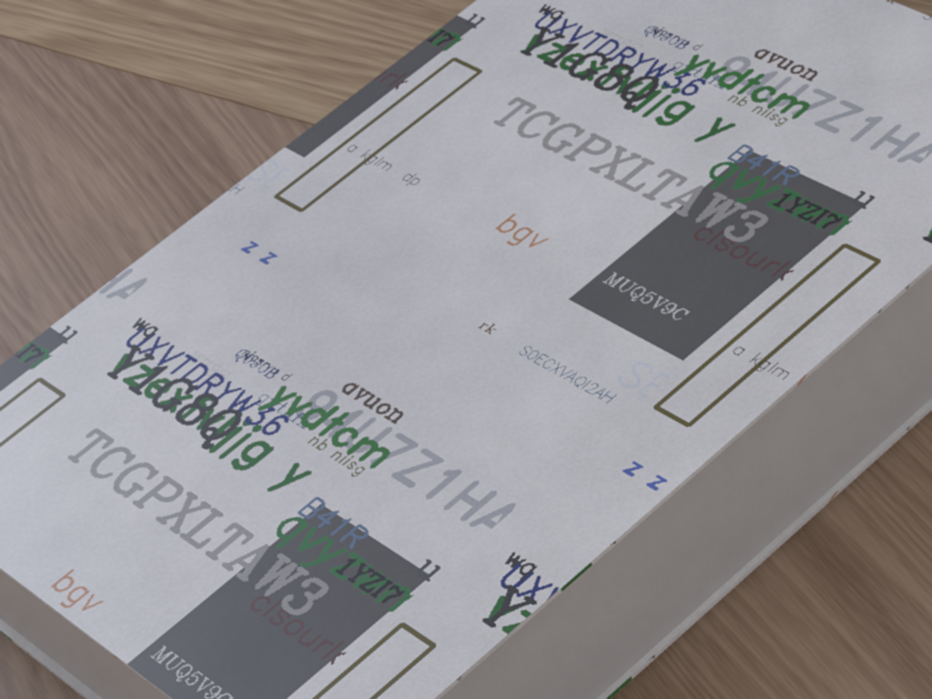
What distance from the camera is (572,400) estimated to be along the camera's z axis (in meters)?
0.631

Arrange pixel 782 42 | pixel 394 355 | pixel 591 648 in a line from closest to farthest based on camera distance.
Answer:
pixel 591 648 < pixel 394 355 < pixel 782 42

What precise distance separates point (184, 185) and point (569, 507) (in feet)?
0.671

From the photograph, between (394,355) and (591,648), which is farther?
(394,355)

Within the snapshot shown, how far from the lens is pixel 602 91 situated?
0.702 meters

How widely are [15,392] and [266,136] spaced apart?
0.429 feet

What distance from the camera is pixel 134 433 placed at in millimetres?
659

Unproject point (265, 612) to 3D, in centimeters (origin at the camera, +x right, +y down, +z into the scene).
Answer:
(-3.9, 5.1, 60.9)

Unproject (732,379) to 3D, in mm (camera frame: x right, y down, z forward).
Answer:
(53, 6, 622)

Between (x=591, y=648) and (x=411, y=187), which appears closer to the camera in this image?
(x=591, y=648)

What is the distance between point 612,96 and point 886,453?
0.357 feet

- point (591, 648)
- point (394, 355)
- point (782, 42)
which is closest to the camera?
point (591, 648)

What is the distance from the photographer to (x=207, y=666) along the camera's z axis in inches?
23.74

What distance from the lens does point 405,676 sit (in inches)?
23.11

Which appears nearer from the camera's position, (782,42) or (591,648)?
(591,648)

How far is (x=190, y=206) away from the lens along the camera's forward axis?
77.1 cm

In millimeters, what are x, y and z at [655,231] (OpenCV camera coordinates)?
(40, -25, 662)

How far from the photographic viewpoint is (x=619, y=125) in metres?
0.692

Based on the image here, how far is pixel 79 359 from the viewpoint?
68.2cm

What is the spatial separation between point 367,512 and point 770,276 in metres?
0.096

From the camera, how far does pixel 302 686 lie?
592 mm

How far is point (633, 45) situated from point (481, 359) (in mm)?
102

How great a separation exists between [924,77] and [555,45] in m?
0.090
